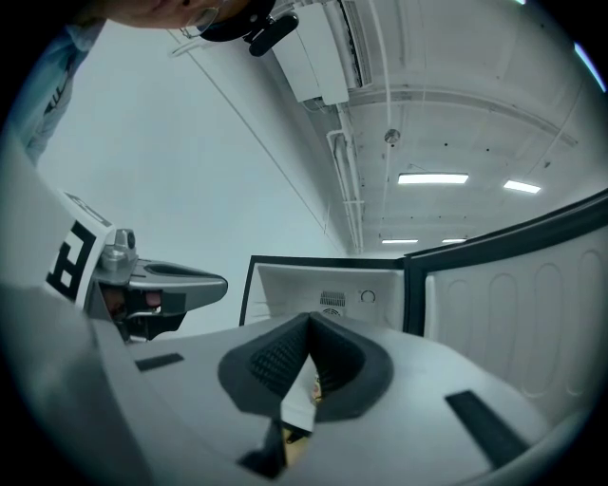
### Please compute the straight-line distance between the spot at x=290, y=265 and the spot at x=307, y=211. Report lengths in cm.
Around 174.5cm.

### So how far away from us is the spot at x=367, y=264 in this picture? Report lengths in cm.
Around 28.3cm.

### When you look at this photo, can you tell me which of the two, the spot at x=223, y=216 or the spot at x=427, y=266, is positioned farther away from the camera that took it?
The spot at x=223, y=216.

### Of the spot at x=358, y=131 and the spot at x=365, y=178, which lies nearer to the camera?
The spot at x=358, y=131.

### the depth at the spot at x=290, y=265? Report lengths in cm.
Around 34.9cm.

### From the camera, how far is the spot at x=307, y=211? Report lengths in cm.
Around 202.3cm.

